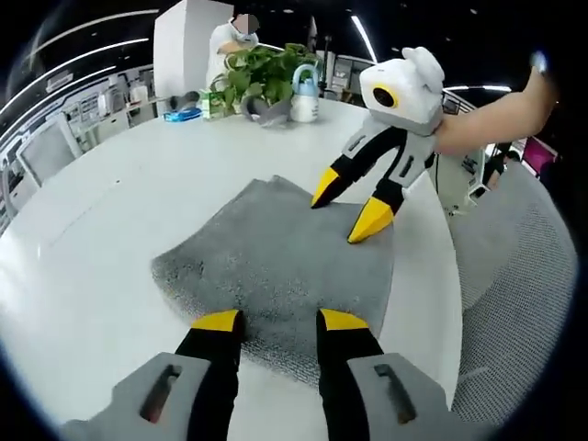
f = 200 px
1. what's the real distance the small watering can seen at column 306, row 95 to the surface at column 223, row 94
A) 30.4 inches
B) 18.1 inches
C) 10.8 inches
C
2. How far from the surface at column 190, row 280 is the surface at column 415, row 119?
A) 9.4 inches
B) 16.3 inches
A
3. Depth of the small watering can seen at column 306, row 95 from the viewer?
A) 13.8 inches
B) 20.6 inches
B
4. How far is the surface at column 273, row 249 from me, looking through this camera?
A) 3.3 inches
B) 1.6 inches
C) 6.8 inches
C
5. Report the depth value at the surface at column 313, row 205.
A) 2.3 inches
B) 4.4 inches
C) 16.5 inches
D) 8.5 inches
D
6. What distance is the surface at column 247, row 365 from the camera at?
A) 4.3 inches
B) 0.6 inches
C) 1.1 inches
D) 2.2 inches
A
7. Estimate depth: the surface at column 340, row 253.
A) 11.3 inches
B) 6.7 inches
B
8. 10 inches: is the surface at column 415, row 119 farther than that from the camera?
A) No
B) Yes
A
